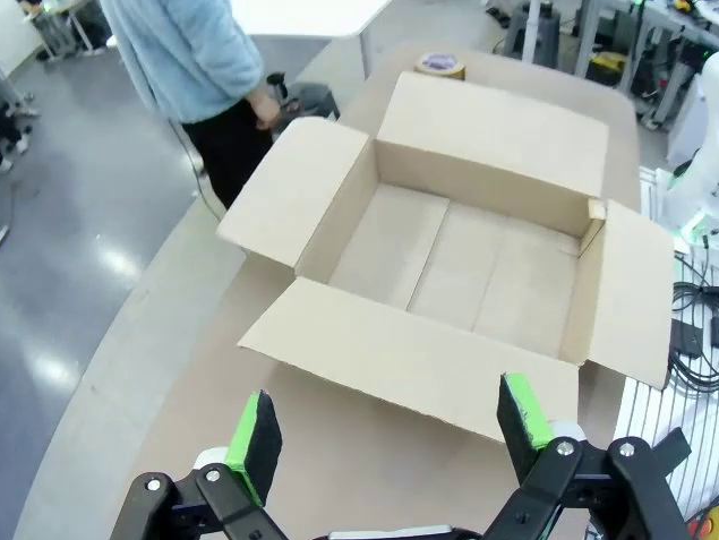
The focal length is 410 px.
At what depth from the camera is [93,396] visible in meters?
1.452

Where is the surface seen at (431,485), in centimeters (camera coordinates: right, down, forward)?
(8.8, 25.8, 44.1)

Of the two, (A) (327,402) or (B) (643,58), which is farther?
(B) (643,58)

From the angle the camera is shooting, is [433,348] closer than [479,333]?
Yes

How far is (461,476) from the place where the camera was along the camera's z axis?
17.42 inches

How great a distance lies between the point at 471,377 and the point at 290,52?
8.937ft

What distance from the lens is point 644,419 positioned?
0.559 m

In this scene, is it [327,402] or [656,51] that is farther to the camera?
[656,51]

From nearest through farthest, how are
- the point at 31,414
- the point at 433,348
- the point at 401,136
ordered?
the point at 433,348 < the point at 401,136 < the point at 31,414

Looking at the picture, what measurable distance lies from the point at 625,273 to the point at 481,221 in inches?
9.58

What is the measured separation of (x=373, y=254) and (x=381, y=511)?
0.359m

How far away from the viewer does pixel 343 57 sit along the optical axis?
2.388m

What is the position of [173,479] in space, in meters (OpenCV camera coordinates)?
(-0.253, 0.285, 0.469)

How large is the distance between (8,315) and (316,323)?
7.855 feet

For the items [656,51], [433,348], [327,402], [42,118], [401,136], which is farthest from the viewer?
[42,118]

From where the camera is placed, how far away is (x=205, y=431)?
19.69 inches

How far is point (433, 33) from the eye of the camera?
2.508 m

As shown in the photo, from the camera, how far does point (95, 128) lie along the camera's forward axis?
247.3 cm

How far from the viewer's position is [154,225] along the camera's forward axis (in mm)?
1868

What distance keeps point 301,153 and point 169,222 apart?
155.6cm

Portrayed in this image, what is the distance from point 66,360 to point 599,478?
6.891 ft

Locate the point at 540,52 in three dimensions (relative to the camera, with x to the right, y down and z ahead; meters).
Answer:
(1.030, -1.237, 1.946)

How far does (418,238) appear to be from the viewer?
61.4 cm
